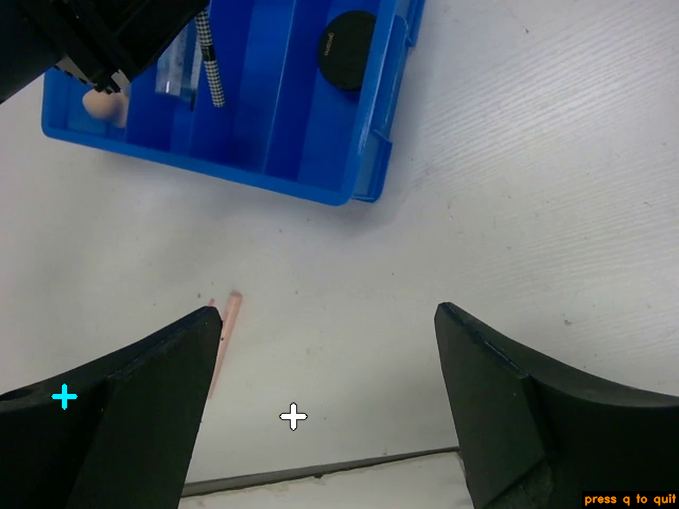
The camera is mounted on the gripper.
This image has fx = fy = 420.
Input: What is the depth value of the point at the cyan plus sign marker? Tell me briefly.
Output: Somewhere near 7.2 centimetres.
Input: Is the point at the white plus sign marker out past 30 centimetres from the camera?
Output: yes
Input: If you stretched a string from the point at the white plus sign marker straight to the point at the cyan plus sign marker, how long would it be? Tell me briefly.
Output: roughly 38.3 centimetres
